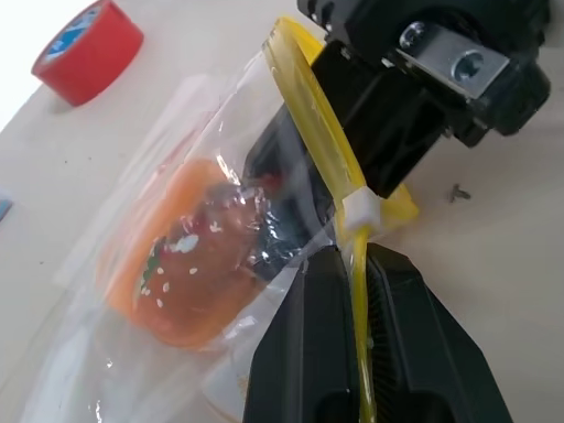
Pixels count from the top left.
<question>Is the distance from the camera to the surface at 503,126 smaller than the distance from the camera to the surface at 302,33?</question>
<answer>Yes</answer>
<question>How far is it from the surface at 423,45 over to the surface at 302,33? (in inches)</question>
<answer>1.4 inches</answer>
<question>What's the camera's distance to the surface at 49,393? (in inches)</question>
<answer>8.2 inches</answer>
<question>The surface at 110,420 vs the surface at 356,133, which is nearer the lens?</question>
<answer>The surface at 356,133</answer>
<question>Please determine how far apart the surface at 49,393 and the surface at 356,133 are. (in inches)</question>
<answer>7.6 inches</answer>
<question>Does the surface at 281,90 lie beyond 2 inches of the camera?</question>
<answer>Yes</answer>
